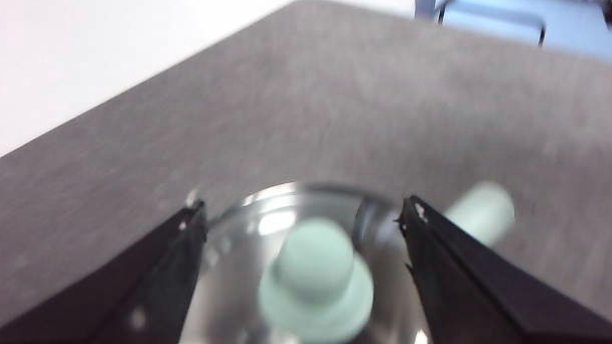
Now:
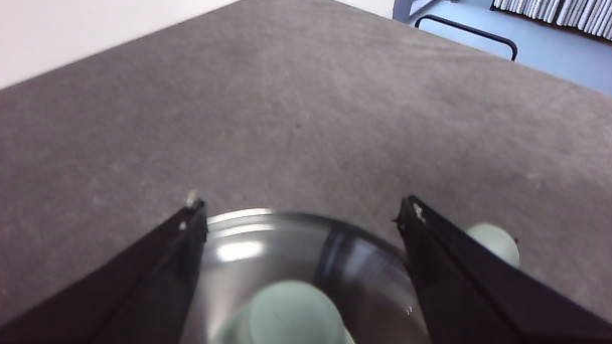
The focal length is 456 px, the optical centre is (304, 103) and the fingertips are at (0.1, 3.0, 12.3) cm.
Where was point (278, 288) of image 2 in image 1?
[307, 230]
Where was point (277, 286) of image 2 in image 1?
[306, 228]
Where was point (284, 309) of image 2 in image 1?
[312, 242]
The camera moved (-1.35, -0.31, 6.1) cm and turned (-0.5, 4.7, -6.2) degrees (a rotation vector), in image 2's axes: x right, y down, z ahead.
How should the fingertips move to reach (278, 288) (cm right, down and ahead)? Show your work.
Same point in image 1: (307, 230)
Lens distortion: small
With the camera's turn undone = (307, 230) rotated by (0.5, -4.7, 6.2) degrees = (256, 224)
Disparity in y = 224 - 288 = -64 px
Pixels from centre = 224 - 103 = 121 px
Depth = (focal length * move down - pixels from centre * move ahead) / disparity = (456 * (-0.31) - 121 * 6.1) / (-64) = (-141.36 - 738.1) / (-64) = -879.46 / (-64) = 13.7 cm
Right of the camera = (x - centre x) * depth / focal length = (278 - 304) * 13.7 / 456 = -0.8 cm
Down from the camera = (y - centre y) * depth / focal length = (288 - 103) * 13.7 / 456 = 5.6 cm
Offset = (right, down, depth) - fingertips = (-0.8, 5.6, 13.7) - (0.1, 3.0, 12.3) = (-0.9, 2.6, 1.4) cm
If I closed now, would that point be between the fingertips? no
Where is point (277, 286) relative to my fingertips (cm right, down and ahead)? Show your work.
Same point in image 1: (306, 228)
Lens distortion: small
With the camera's turn undone = (306, 228) rotated by (0.5, -4.7, 6.2) degrees = (255, 222)
Disparity in y = 222 - 286 = -64 px
Pixels from centre = 222 - 103 = 119 px
Depth = (focal length * move down - pixels from centre * move ahead) / disparity = (456 * (-0.31) - 119 * 6.1) / (-64) = (-141.36 - 725.9) / (-64) = -867.26 / (-64) = 13.6 cm
Right of the camera = (x - centre x) * depth / focal length = (277 - 304) * 13.6 / 456 = -0.8 cm
Down from the camera = (y - centre y) * depth / focal length = (286 - 103) * 13.6 / 456 = 5.5 cm
Offset = (right, down, depth) - fingertips = (-0.8, 5.5, 13.6) - (0.1, 3.0, 12.3) = (-0.9, 2.5, 1.3) cm
If I closed now, would that point be between the fingertips? no
